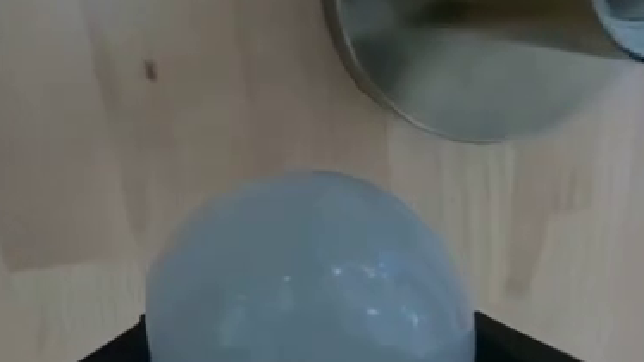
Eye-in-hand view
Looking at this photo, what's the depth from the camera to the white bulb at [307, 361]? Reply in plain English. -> 3.1 inches or so.
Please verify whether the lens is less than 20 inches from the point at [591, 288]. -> yes
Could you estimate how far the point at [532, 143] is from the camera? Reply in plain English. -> Looks like 7.8 inches.
